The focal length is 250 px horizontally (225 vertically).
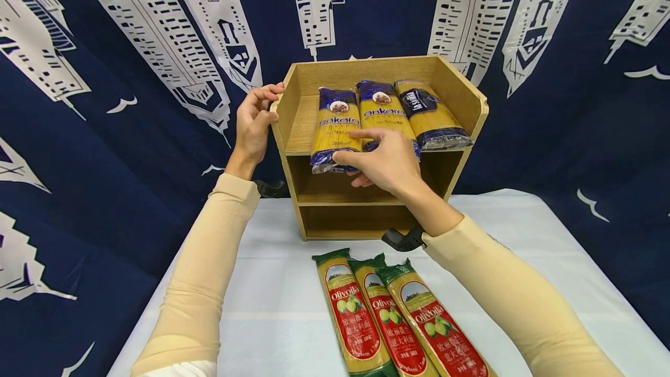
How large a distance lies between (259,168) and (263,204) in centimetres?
22.2

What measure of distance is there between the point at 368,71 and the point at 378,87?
1.93 inches

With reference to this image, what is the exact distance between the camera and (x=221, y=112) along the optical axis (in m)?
0.620

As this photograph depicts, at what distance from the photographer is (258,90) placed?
403 millimetres

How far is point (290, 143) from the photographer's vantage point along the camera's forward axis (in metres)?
0.443

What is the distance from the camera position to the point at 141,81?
1.783 ft

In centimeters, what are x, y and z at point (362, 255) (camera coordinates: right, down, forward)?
(8.4, 17.8, 60.5)

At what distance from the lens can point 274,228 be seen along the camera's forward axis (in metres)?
0.689

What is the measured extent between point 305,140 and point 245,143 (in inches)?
4.32

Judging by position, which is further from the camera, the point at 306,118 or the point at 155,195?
the point at 155,195

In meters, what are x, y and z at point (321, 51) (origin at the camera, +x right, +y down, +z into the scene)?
(-0.015, -0.330, 0.538)

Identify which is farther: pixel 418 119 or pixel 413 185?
pixel 418 119

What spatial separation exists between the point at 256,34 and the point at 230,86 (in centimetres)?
13.6

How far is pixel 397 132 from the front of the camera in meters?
0.332

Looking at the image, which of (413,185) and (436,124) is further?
(436,124)

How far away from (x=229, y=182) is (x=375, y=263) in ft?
1.254

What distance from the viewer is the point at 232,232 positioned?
0.369 meters

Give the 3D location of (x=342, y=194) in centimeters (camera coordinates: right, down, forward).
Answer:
(3.1, 1.4, 53.3)

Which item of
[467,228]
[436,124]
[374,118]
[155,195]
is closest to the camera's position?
[467,228]

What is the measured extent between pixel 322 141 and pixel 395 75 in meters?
0.298

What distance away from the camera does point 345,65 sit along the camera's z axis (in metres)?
0.549

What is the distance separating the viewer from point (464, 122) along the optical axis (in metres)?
0.412

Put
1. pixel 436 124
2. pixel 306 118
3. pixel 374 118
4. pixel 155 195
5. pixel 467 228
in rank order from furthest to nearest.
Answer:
pixel 155 195, pixel 306 118, pixel 374 118, pixel 436 124, pixel 467 228
